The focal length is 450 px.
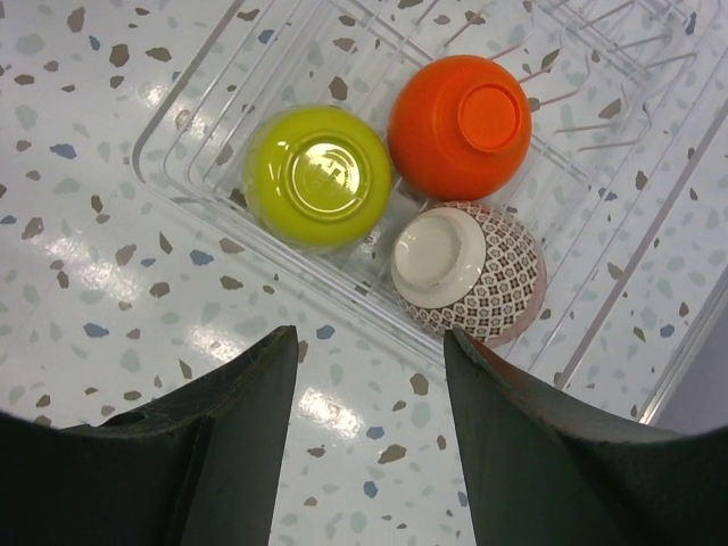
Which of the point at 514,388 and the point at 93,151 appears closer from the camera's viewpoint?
the point at 514,388

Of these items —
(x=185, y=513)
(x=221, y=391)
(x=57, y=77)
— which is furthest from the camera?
(x=57, y=77)

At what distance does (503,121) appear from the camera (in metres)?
0.310

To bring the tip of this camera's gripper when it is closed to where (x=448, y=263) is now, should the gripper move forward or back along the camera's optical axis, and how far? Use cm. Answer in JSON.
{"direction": "forward", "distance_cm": 15.1}

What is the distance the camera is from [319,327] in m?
0.387

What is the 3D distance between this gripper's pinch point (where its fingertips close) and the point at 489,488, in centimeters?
6.7

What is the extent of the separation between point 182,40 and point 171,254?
0.176m

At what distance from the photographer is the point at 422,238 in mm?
314

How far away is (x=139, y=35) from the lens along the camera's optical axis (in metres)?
0.359

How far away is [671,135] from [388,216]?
0.943 feet

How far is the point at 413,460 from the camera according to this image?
0.403 meters

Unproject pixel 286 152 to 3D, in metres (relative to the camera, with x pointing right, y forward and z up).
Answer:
(-0.056, 0.290, 0.082)

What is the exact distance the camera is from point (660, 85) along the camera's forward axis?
16.58 inches

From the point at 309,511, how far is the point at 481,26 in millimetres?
456

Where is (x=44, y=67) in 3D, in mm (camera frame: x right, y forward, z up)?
(-260, 350, 168)

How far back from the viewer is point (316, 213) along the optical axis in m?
0.298

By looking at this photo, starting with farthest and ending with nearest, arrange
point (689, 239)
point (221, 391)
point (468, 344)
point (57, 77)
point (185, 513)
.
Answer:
point (689, 239) → point (57, 77) → point (468, 344) → point (221, 391) → point (185, 513)

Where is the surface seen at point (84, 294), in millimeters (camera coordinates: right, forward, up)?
(-234, 360, -11)

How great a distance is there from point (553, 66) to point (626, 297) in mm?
227

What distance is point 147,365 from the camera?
0.369 meters

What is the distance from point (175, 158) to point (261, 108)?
82 mm

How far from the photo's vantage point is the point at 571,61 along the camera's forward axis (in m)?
0.408

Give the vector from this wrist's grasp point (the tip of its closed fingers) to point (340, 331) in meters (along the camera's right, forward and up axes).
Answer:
(-0.027, 0.240, -0.027)

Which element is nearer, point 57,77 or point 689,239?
point 57,77

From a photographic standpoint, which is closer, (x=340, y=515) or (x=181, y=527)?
(x=181, y=527)

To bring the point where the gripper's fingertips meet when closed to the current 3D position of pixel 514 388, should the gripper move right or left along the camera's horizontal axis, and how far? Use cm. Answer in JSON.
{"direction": "right", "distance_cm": 3.0}

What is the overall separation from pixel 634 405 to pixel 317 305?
12.59 inches
